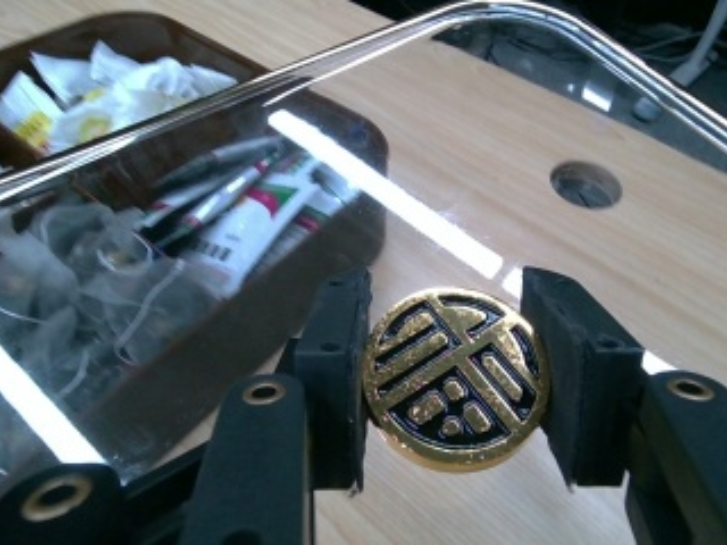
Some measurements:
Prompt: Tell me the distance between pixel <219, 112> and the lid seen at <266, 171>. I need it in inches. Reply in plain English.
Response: Pixel <219, 112> and the lid seen at <266, 171> are 2.4 inches apart.

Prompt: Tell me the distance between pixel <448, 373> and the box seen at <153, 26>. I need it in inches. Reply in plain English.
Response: Pixel <448, 373> and the box seen at <153, 26> are 14.4 inches apart.

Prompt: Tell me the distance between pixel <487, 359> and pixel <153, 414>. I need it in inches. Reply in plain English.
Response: Pixel <487, 359> and pixel <153, 414> are 6.4 inches apart.

